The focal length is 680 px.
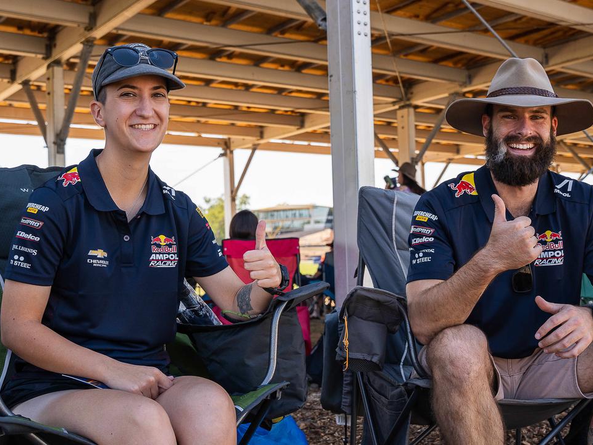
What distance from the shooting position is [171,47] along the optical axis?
776 centimetres

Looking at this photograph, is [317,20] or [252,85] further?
[252,85]

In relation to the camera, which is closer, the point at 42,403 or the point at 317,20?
the point at 42,403

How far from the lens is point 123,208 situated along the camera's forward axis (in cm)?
166

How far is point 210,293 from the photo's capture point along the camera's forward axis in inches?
72.3

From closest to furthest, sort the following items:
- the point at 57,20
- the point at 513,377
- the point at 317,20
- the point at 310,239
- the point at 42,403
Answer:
the point at 42,403 < the point at 513,377 < the point at 317,20 < the point at 57,20 < the point at 310,239

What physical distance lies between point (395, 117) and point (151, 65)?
1059 cm

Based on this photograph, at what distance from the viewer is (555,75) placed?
9.22 metres

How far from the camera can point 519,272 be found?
5.95ft

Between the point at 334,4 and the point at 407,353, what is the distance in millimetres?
1837

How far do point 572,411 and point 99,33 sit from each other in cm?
577

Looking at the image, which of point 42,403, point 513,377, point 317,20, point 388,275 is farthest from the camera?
point 317,20

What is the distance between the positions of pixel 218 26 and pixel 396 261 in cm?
513

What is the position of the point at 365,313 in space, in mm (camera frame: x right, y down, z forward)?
(194, 254, 1885)

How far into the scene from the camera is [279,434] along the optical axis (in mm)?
2295

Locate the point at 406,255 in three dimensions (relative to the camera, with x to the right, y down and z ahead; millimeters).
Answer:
(389, 117, 2376)

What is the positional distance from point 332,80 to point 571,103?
1363 mm

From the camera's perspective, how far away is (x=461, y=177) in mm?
1966

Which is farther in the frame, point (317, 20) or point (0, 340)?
point (317, 20)

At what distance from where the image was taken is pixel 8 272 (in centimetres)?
150

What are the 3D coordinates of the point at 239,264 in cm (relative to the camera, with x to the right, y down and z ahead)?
(-35, 26, 418)

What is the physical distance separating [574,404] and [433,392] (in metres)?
0.39

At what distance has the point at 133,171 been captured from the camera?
1673mm
